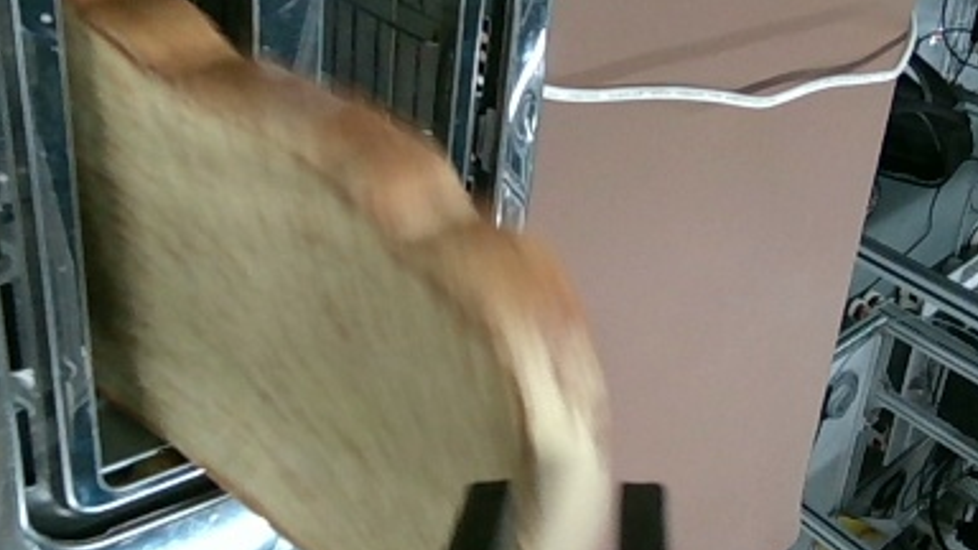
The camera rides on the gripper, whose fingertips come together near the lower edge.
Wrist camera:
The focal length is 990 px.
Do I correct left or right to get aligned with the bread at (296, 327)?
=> left
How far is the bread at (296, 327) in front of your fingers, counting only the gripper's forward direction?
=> 1.1 inches
